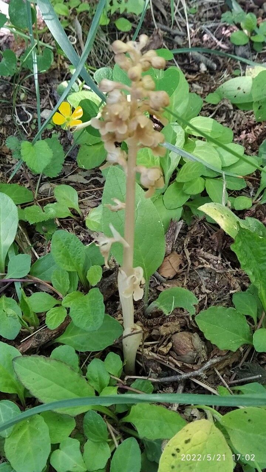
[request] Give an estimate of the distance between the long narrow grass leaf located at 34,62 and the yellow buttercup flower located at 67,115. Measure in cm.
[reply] 6 cm
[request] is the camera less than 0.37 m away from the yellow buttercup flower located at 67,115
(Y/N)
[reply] N
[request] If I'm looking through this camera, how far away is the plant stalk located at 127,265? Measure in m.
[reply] 0.33 m
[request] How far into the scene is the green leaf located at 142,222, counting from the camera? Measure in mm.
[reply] 393 mm
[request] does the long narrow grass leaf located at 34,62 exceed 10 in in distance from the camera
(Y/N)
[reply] Y
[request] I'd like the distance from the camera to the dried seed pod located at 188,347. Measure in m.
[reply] 0.40 m
